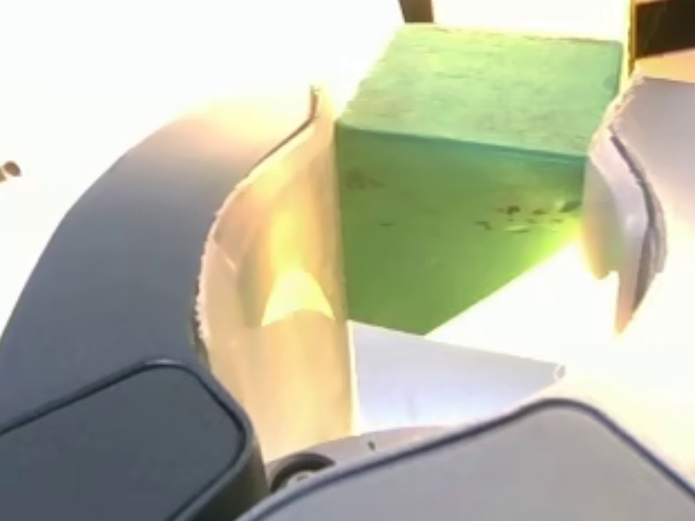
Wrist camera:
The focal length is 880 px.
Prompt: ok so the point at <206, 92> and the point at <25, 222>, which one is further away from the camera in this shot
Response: The point at <25, 222>.

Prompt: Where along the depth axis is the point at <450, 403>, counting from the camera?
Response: Approx. 14.4 inches.

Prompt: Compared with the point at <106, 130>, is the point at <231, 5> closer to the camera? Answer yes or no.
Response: Yes.

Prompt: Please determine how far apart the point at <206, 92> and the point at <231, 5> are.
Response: Approx. 1.4 inches.

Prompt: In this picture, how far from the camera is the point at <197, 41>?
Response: Approx. 11.1 inches.

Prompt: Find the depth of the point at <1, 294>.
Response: Approx. 14.9 inches.

